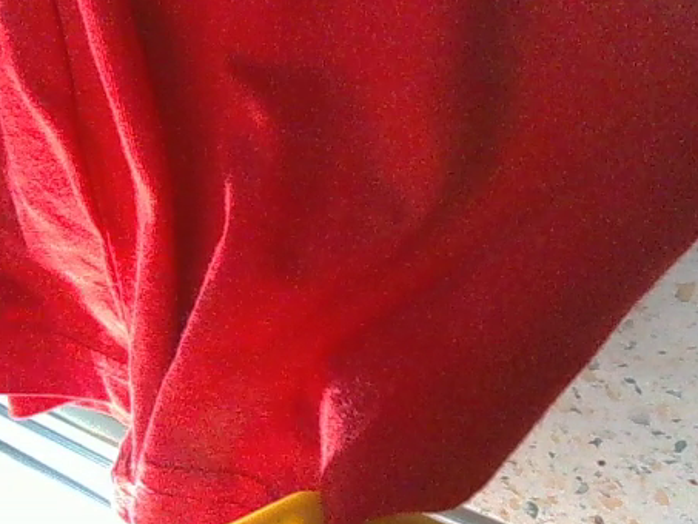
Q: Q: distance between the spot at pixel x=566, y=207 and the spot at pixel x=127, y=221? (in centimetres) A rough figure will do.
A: 9
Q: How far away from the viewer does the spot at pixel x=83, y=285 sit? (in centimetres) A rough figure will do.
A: 15
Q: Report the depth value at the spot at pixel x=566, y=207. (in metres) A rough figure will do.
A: 0.09
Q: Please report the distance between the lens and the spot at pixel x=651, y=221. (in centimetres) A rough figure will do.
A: 9
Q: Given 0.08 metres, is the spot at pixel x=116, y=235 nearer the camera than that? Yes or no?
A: No
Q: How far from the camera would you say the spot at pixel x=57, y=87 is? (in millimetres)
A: 124
